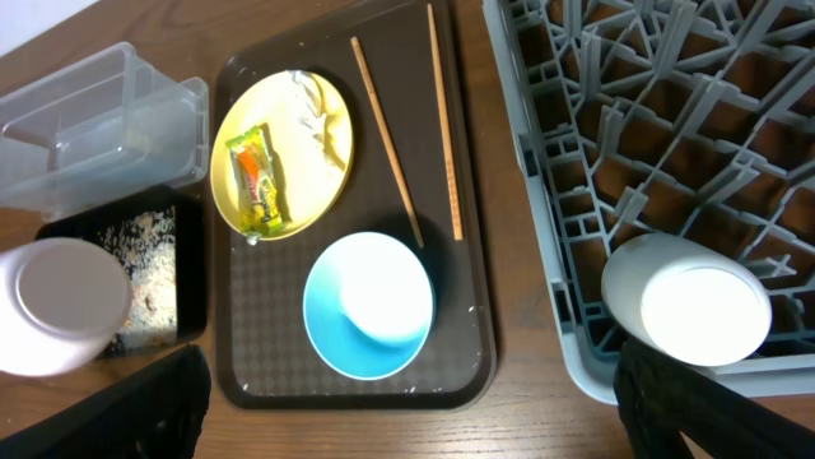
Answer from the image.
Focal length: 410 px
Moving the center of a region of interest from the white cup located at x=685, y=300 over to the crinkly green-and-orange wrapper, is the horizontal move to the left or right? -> left
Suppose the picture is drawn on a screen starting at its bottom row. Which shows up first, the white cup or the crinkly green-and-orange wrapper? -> the white cup
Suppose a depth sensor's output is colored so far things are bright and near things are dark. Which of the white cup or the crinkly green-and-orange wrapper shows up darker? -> the white cup
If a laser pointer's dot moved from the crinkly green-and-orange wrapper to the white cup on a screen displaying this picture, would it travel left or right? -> right
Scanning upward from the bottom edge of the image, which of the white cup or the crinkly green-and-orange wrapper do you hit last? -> the crinkly green-and-orange wrapper
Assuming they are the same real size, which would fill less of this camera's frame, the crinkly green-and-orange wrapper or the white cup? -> the crinkly green-and-orange wrapper
